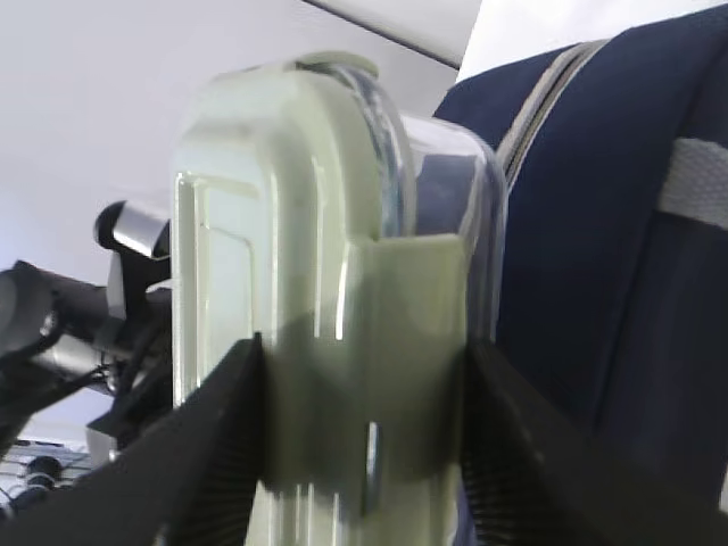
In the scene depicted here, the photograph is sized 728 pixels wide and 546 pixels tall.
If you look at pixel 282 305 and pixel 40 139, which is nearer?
pixel 282 305

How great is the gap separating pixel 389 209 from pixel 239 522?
0.184 ft

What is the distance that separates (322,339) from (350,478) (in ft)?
0.082

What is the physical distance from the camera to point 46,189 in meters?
0.794

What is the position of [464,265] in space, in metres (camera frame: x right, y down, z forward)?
(0.018, 0.002, 0.105)

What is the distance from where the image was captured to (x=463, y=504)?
0.366ft

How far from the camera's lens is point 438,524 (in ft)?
0.352

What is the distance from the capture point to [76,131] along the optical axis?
77.9cm

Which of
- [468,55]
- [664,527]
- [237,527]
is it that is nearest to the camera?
[664,527]

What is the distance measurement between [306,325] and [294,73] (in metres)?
0.049

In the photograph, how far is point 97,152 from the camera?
0.793 meters

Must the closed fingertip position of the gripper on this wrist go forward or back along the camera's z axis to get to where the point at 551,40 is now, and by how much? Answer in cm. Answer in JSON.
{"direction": "forward", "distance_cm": 42.9}

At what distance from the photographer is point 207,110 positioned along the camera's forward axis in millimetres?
140

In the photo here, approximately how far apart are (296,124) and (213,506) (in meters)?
0.066

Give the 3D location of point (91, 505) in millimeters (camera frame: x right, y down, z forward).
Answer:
(-31, 28, 63)

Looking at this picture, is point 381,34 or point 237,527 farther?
point 381,34

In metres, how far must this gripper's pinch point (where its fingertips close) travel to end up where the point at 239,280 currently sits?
0.035

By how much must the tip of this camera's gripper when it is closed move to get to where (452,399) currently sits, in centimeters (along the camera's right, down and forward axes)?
(1.7, 0.2, -1.7)

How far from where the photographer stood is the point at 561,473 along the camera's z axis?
0.070m

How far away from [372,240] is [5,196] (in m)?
0.858

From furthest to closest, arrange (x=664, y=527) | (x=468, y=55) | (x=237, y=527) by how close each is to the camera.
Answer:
(x=468, y=55), (x=237, y=527), (x=664, y=527)

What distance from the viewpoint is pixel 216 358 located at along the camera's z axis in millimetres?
143

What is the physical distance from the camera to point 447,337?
0.336 ft

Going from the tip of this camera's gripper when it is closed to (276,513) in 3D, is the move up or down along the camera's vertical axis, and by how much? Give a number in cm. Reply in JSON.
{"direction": "down", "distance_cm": 2.6}

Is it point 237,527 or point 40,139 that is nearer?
point 237,527

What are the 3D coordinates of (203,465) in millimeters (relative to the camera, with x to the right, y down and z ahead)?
(-21, 27, 72)
